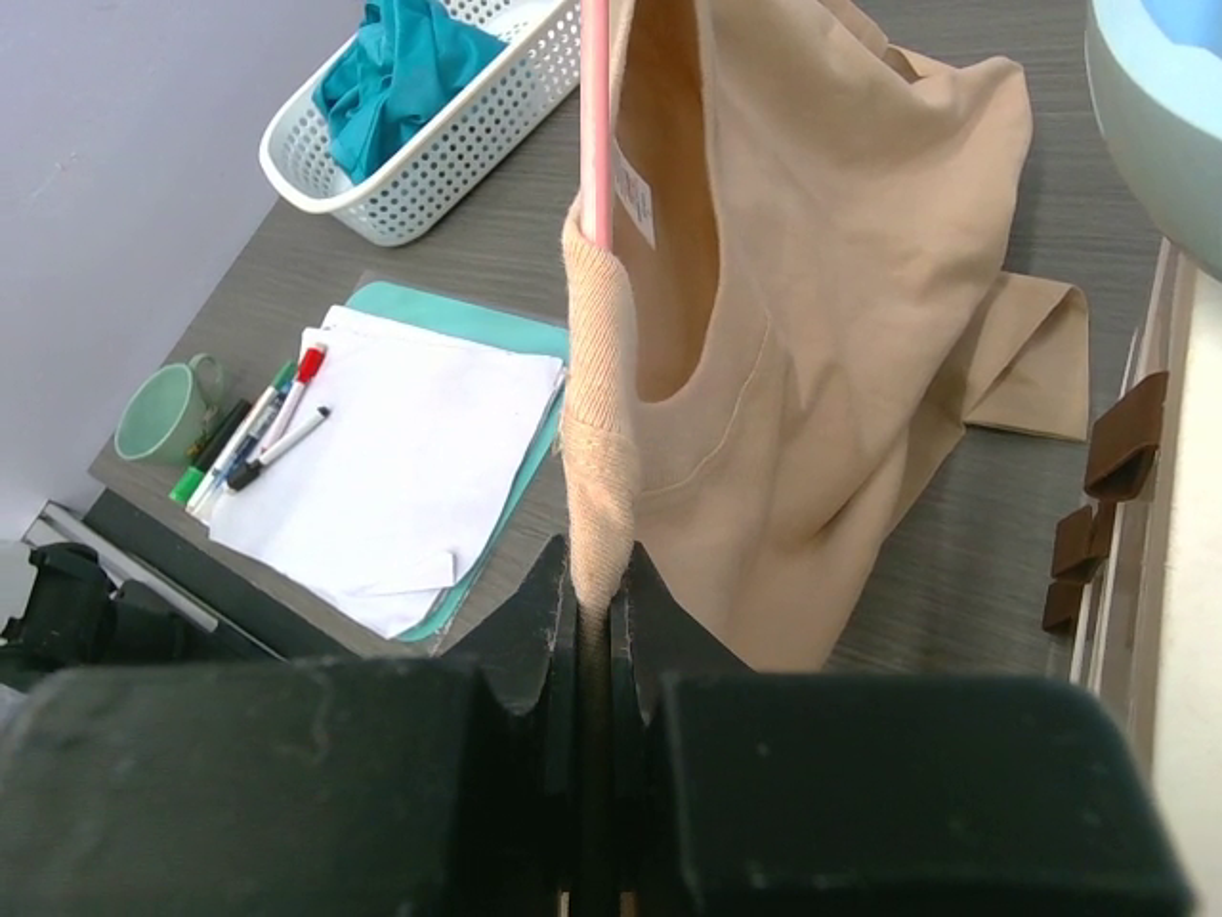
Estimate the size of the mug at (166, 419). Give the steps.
True size ≈ 11.2 cm
Opposite edges: (143, 461), (205, 353)
Size in the image = √((205 - 143)² + (461 - 353)²) = 125 px
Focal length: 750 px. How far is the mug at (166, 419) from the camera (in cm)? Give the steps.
Depth = focal length · true size / size in the image = 750 · 11.2 / 125 = 67.2 cm
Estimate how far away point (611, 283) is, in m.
0.113
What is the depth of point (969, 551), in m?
0.377
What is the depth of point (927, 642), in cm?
36.7
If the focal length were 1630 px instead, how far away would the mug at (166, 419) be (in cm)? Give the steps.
Depth = focal length · true size / size in the image = 1630 · 11.2 / 125 = 146.0 cm
